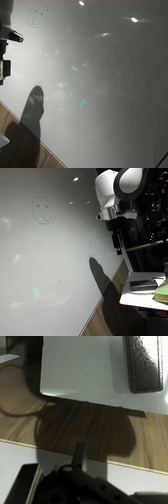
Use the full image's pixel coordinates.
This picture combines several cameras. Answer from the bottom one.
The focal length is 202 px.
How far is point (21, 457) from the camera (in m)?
0.46
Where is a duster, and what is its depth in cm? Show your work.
Location: (145, 366)
Endpoints: (127, 361), (161, 359)
Apparent size = √((161 − 127)² + (361 − 359)²) = 34 px
Real size ≈ 5.2 cm
Distance = focal length × real size ÷ apparent size = 202 × 5.2 ÷ 34 = 30.9 cm
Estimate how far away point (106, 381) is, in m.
0.35
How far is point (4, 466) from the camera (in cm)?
42.8
